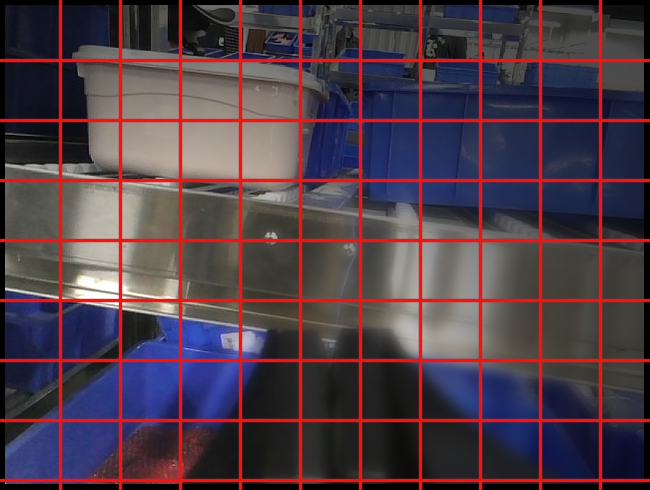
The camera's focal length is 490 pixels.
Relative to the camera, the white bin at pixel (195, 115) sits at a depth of 61 cm.
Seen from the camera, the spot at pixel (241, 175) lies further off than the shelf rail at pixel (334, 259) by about 27 cm.
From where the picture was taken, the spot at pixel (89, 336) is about 113 cm away.
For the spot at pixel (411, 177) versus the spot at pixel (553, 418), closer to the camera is the spot at pixel (411, 177).
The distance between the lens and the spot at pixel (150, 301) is 38 cm.
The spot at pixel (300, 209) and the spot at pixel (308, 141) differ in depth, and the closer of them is the spot at pixel (300, 209).
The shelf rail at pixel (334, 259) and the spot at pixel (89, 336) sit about 96 cm from each other.
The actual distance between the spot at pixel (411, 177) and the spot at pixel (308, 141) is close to 16 cm.
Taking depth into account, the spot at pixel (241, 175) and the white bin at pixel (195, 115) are 9 cm apart.
